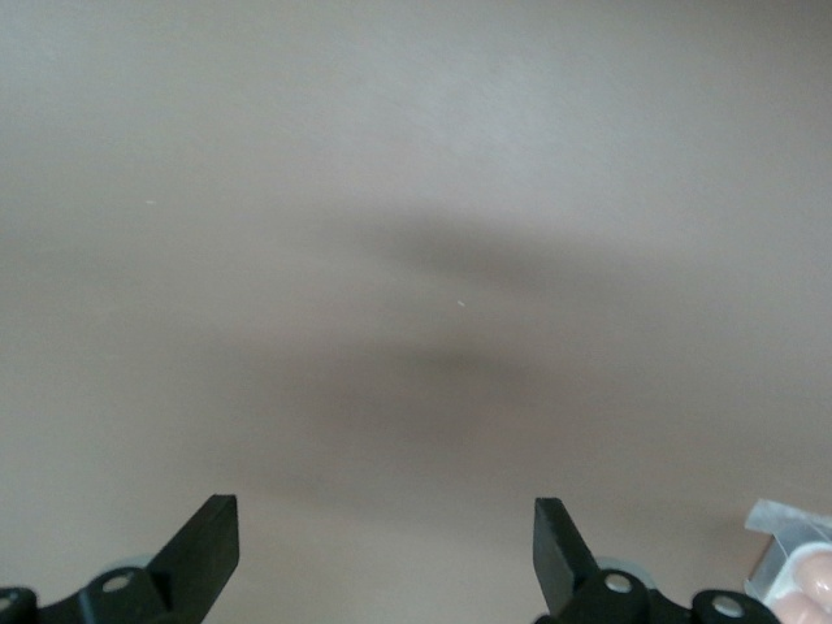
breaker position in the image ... Not in frame
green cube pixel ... Not in the image
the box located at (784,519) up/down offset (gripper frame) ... Down 13.6 cm
